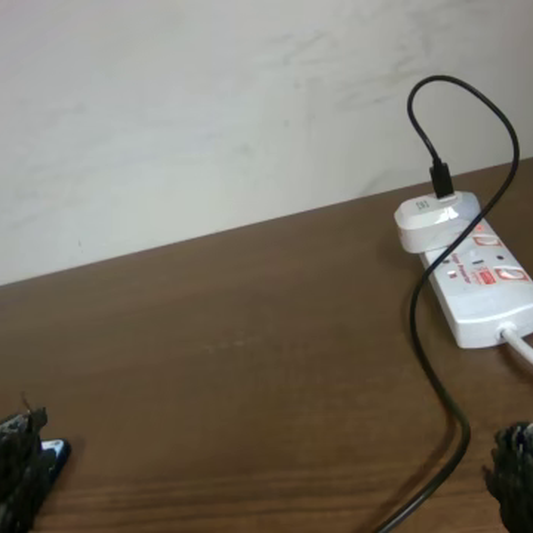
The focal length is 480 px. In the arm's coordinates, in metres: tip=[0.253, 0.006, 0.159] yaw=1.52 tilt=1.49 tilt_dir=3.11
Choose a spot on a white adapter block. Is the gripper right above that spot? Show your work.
White adapter block: pixel (492, 298)
Spot straight below the gripper: below the picture
Error right in the picture ≈ 0.116 m
Error up in the picture ≈ 0.221 m
Picture right, in the arm's axes = (cos(yaw), sin(yaw)) = (cos(1.52), sin(1.52)) = (0.051, 0.999)
Picture up, in the arm's axes = (-sin(yaw), cos(yaw)) = (-0.999, 0.051)
Move = error right × picture right + error up × picture up = 0.116 × (0.051, 0.999) + 0.221 × (-0.999, 0.051) = (-0.215, 0.127) m
Goal = tip + move = (0.253, 0.006) + (-0.215, 0.127) = (0.038, 0.133) m
Length of the move = √((-0.215)² + 0.127²) = 0.250 m
Lined up (within 0.02 m)? 0.250 ≥ 0.02, so no
